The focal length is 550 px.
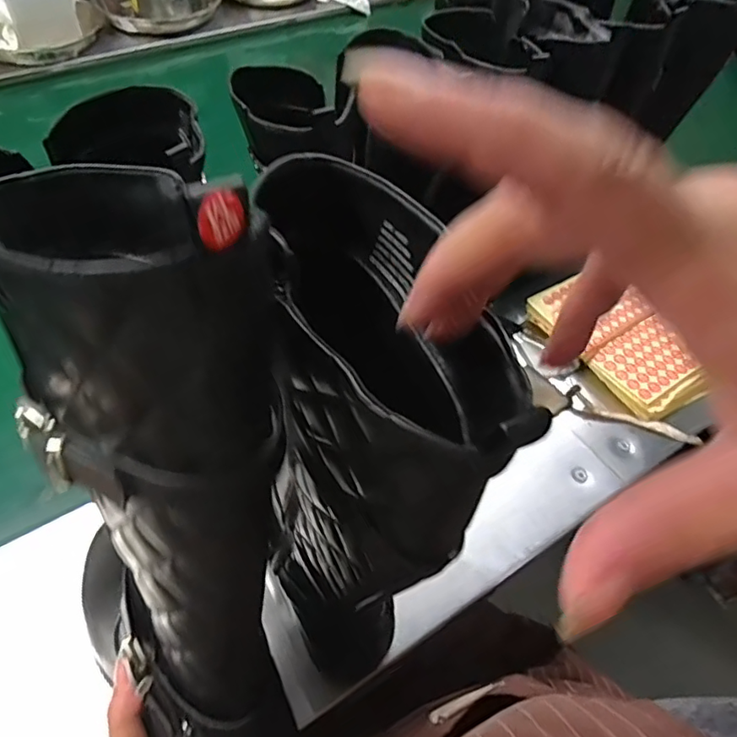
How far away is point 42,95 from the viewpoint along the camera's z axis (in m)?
0.994

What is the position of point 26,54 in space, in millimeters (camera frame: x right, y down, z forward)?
(-602, -551, 912)

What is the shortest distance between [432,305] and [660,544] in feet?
0.269

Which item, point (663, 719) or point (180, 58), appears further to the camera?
point (180, 58)

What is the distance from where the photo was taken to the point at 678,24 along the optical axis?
56.1 centimetres

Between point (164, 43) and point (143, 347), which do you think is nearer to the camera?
point (143, 347)

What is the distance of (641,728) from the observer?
244mm

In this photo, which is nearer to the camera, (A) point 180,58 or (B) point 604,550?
(B) point 604,550

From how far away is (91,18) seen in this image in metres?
1.015

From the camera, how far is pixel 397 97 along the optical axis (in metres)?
0.103

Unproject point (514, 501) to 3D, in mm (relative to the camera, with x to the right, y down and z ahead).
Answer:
(122, 113, 481)

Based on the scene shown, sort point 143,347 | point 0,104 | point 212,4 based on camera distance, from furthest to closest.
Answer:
point 212,4 > point 0,104 > point 143,347

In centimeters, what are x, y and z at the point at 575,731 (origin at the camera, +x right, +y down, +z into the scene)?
(8.7, 15.5, 24.4)

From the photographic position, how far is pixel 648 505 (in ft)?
0.408

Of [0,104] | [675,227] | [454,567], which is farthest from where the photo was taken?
[0,104]

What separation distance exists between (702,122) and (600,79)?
0.982 metres

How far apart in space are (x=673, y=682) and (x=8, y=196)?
1571mm

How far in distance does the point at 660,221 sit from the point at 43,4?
1171mm

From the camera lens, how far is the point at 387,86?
4.04 inches

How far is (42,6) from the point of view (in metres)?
0.904

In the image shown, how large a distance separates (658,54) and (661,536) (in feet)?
1.998

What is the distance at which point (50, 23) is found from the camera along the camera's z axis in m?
0.923

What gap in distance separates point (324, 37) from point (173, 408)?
1.370 m
